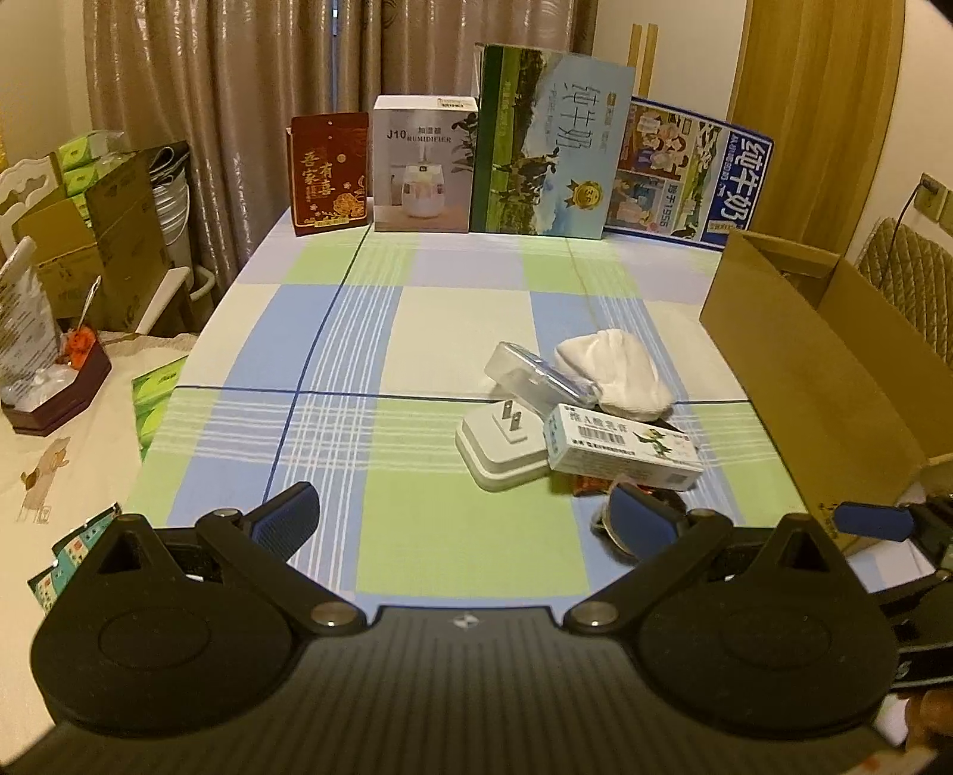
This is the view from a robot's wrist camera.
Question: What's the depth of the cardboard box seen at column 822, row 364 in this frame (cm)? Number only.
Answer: 28.8

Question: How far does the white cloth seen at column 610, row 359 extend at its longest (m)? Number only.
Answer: 0.098

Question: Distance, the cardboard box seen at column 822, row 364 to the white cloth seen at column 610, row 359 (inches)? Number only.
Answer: 7.7

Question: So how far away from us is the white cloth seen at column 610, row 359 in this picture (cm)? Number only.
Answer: 36.2

